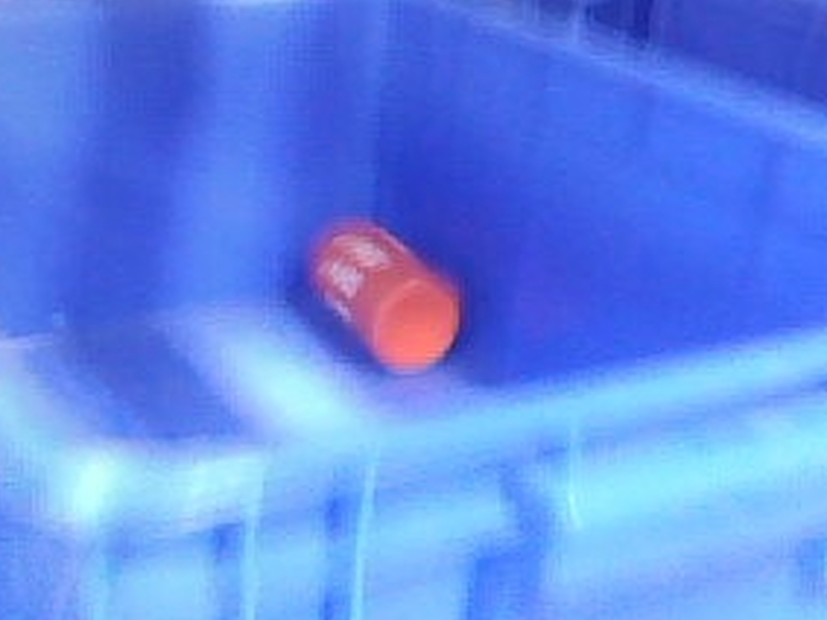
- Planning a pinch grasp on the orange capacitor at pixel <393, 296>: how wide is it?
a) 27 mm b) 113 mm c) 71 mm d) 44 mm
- d)
